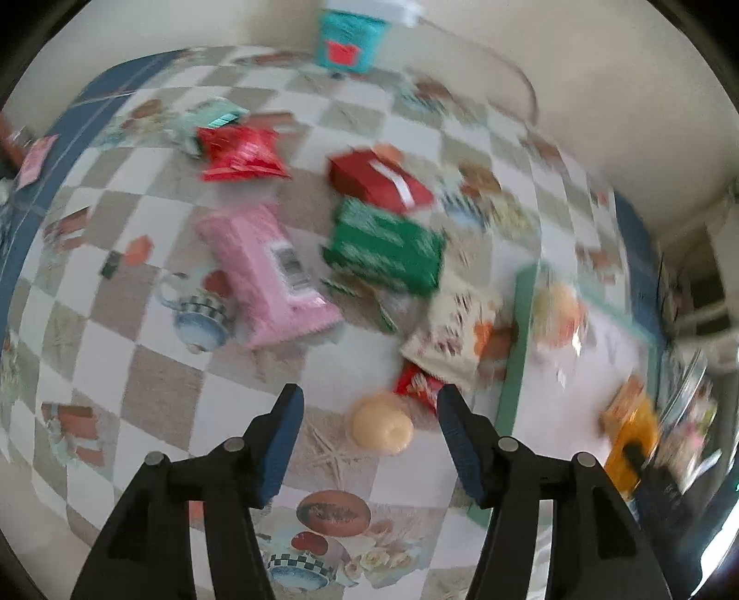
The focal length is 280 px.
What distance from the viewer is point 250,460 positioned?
2.77 inches

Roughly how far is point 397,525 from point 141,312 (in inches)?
9.96

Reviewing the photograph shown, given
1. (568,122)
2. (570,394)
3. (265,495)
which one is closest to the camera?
(265,495)

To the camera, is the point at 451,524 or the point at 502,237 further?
the point at 502,237

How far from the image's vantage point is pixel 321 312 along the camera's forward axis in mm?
173

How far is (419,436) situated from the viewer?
0.190 meters

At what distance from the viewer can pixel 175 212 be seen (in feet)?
0.618

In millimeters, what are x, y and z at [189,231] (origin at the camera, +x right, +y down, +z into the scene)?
(-144, -68, 188)

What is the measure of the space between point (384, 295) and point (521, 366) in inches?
4.61

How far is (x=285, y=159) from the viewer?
0.720ft

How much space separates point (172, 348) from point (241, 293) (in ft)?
0.253

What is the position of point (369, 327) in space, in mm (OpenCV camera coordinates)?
(1, 7, 201)

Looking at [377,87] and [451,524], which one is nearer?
[451,524]

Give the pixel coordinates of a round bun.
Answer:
[381,427]

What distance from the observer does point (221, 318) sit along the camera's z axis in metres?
0.180

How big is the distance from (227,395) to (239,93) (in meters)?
0.330

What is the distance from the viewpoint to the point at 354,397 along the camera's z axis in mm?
188

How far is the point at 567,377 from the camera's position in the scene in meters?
0.215
